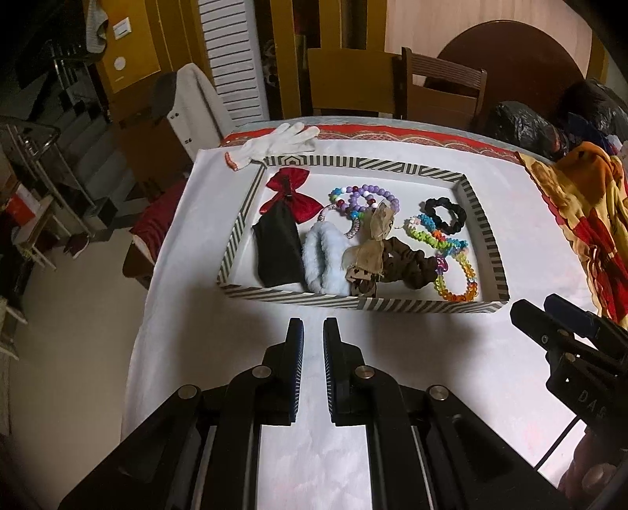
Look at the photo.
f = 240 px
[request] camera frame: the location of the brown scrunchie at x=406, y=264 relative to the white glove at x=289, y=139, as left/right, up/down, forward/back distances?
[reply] right 154mm, down 247mm, back 172mm
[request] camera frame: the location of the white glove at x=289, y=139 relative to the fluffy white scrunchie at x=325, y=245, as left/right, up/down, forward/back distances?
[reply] left 62mm, up 228mm, forward 193mm
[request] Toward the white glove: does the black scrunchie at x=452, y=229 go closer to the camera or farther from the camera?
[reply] farther
